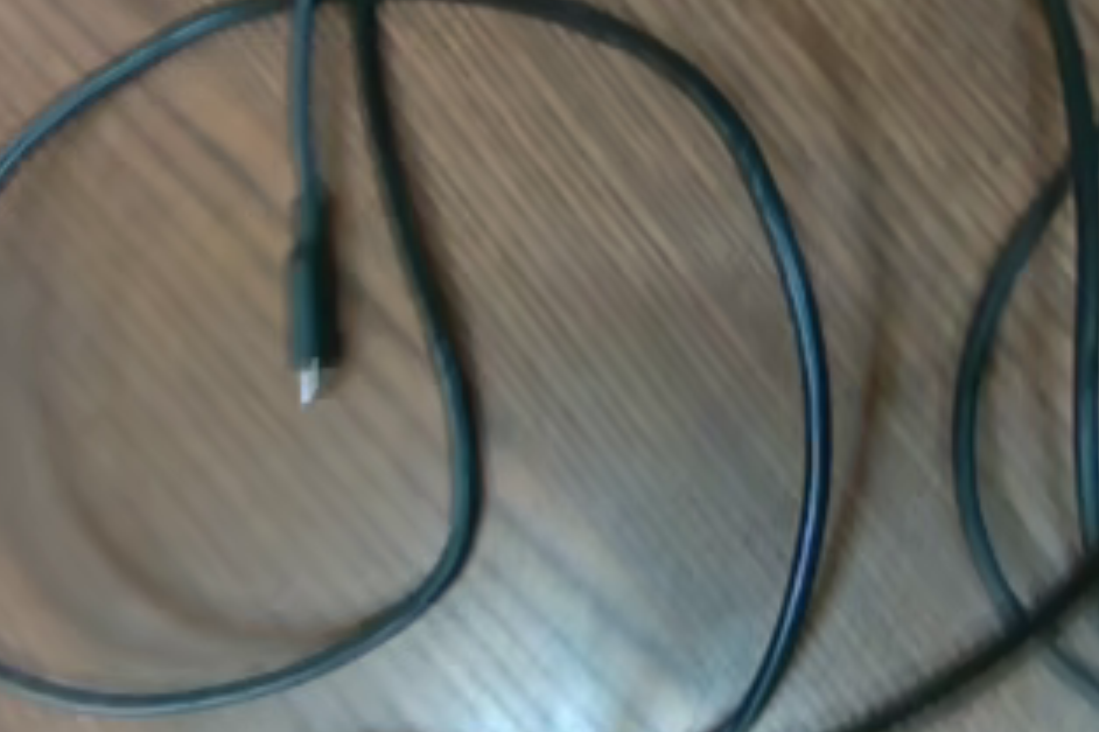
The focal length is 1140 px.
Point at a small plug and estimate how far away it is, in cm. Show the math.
Location: (316, 320)
Endpoints: (313, 204), (313, 401)
Size in pixels = 401 - 204 = 197 px
True size ≈ 4.0 cm
Distance = focal length * true size / size in pixels = 1140 * 4.0 / 197 = 23.1 cm
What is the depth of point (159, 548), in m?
0.255
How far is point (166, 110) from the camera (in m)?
0.240
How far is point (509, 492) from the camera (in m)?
0.230
